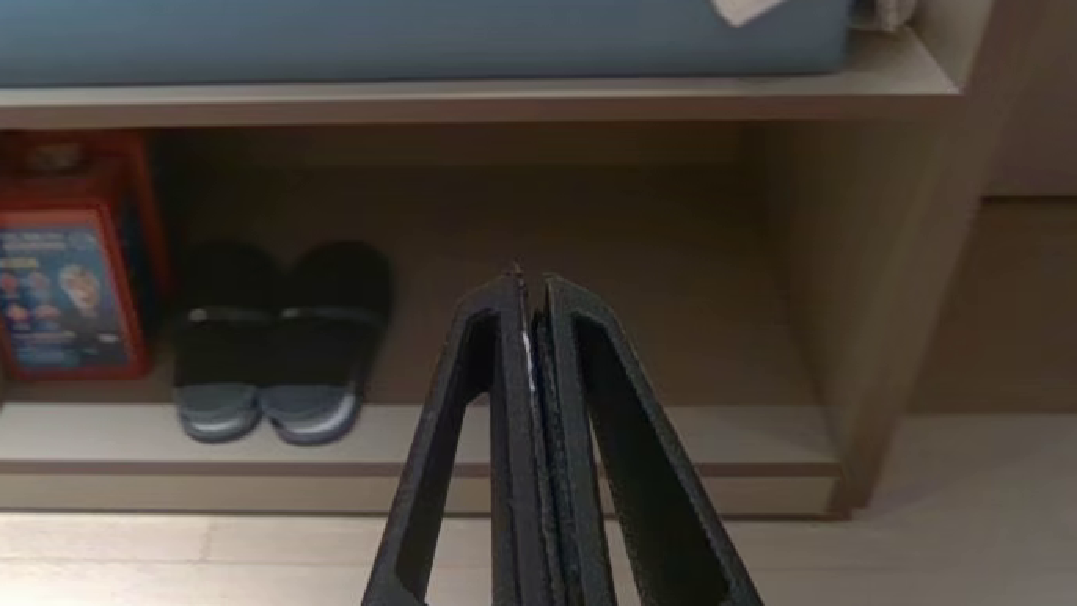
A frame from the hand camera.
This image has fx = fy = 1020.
With fingers that open to 20 cm, is the slipper too wide for the gripper to close around it?
A. No
B. Yes
A. No
Would the slipper need to be nudged right or left to be horizontally centred in the image?
A. left
B. right
B. right
